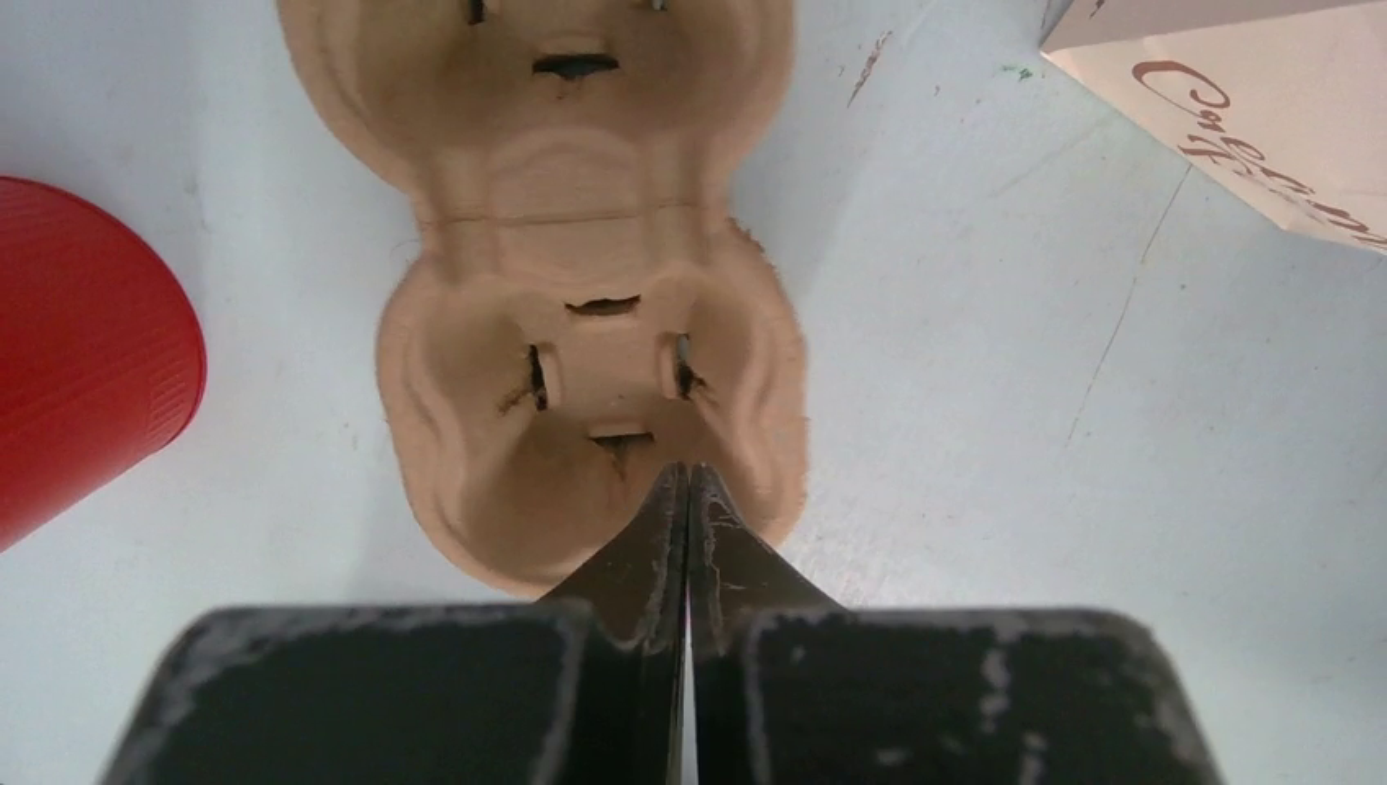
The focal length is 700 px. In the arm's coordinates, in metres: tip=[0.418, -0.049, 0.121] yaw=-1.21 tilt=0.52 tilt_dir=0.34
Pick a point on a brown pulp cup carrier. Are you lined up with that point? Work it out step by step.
Brown pulp cup carrier: pixel (589, 347)
Spot straight below the gripper: (688, 393)
Gap right in the image ≈ -0.029 m
Gap up in the image ≈ 0.011 m
Image right, in the arm's axes = (cos(yaw), sin(yaw)) = (cos(-1.21), sin(-1.21)) = (0.353, -0.936)
Image up, in the arm's axes = (-sin(yaw), cos(yaw)) = (0.936, 0.353)
Move = gap right × image right + gap up × image up = -0.029 × (0.353, -0.936) + 0.011 × (0.936, 0.353) = (0.000, 0.031) m
Goal = tip + move = (0.418, -0.049) + (0.000, 0.031) = (0.418, -0.018) m
Length of the move = √(0.000² + 0.031²) = 0.031 m
Lined up (within 0.02 m)? 0.031 ≥ 0.02, so no
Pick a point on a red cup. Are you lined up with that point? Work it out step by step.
Red cup: pixel (103, 355)
Spot straight below the gripper: (688, 393)
Gap right in the image ≈ -0.176 m
Gap up in the image ≈ 0.007 m
Image right, in the arm's axes = (cos(yaw), sin(yaw)) = (cos(-1.21), sin(-1.21)) = (0.353, -0.936)
Image up, in the arm's axes = (-sin(yaw), cos(yaw)) = (0.936, 0.353)
Move = gap right × image right + gap up × image up = -0.176 × (0.353, -0.936) + 0.007 × (0.936, 0.353) = (-0.056, 0.167) m
Goal = tip + move = (0.418, -0.049) + (-0.056, 0.167) = (0.362, 0.118) m
Length of the move = √((-0.056)² + 0.167²) = 0.176 m
Lined up (within 0.02 m)? 0.176 ≥ 0.02, so no
